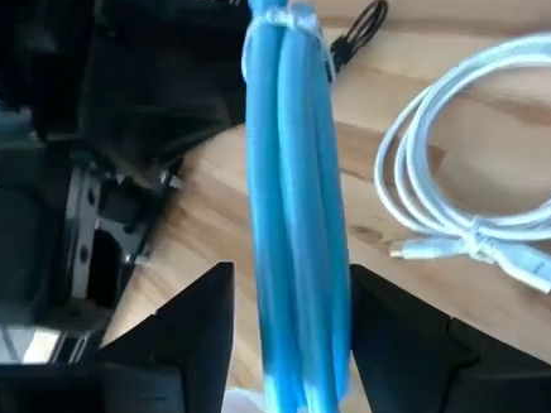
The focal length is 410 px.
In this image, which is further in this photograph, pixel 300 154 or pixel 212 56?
pixel 212 56

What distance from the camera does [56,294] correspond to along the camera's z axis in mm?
110

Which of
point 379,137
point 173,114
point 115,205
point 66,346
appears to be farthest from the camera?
point 66,346

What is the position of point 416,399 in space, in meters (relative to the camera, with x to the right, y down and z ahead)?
(0.024, 0.033, 0.069)

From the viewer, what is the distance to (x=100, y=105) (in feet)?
0.403

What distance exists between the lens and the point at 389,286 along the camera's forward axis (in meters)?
0.089

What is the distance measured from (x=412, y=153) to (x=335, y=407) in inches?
9.64

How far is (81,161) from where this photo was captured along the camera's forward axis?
0.132 meters

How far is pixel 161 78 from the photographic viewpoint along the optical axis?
134 mm

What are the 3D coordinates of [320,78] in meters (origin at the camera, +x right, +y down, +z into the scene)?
(0.009, -0.026, 0.085)

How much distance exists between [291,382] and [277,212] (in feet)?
0.121

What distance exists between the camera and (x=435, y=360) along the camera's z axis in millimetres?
63

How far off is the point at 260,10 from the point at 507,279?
9.42 inches

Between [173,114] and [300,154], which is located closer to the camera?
[300,154]

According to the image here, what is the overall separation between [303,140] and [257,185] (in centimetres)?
1.2

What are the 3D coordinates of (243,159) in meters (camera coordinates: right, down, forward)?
(-0.035, -0.050, 0.445)

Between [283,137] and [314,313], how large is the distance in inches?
1.37

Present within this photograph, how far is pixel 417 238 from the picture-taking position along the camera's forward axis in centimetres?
30.1

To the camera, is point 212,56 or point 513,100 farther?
point 513,100

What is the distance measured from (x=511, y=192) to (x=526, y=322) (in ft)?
0.269

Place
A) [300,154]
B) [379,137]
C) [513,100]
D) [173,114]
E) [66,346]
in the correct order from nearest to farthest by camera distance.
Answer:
[300,154] → [173,114] → [513,100] → [379,137] → [66,346]

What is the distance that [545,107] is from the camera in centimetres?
27.2

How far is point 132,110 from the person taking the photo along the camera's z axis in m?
0.132
